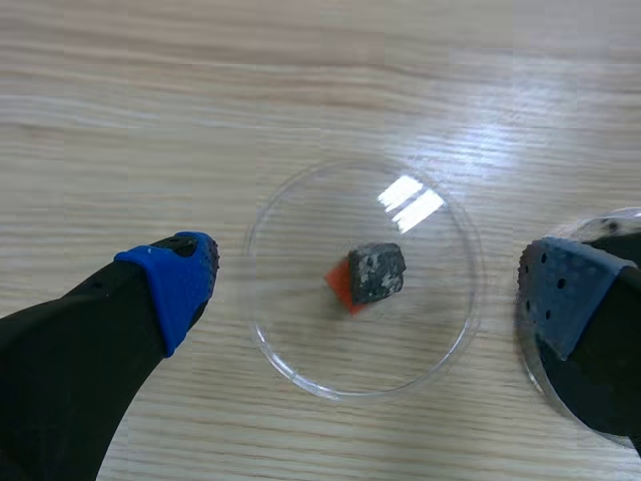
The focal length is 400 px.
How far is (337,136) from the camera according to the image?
0.170 m

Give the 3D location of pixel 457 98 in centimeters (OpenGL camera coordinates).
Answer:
(5.9, 6.7, -17.5)

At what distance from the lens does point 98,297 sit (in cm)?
7.4

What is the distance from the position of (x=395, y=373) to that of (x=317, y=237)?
6.3cm

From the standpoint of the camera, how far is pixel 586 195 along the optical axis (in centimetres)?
16.9

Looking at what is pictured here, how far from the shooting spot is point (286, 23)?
17.7 cm

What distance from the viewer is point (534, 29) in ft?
0.591

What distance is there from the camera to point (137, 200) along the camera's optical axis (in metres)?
0.163

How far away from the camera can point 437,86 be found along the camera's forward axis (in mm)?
175

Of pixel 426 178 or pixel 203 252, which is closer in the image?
pixel 203 252

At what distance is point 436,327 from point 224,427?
9.3cm

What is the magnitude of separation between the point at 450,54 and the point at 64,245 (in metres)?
0.186

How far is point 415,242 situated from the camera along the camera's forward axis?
16.5cm

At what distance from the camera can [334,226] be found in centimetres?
16.5

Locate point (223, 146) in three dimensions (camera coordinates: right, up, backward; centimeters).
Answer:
(-4.3, 4.3, -16.8)

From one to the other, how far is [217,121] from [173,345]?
106 millimetres

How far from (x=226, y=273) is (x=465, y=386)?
10.7 cm

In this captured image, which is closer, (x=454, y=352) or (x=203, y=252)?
(x=203, y=252)

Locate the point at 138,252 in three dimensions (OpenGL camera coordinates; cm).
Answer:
(-4.3, -0.1, -9.0)

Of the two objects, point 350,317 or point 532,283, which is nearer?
point 532,283

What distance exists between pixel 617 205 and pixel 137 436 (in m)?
0.221
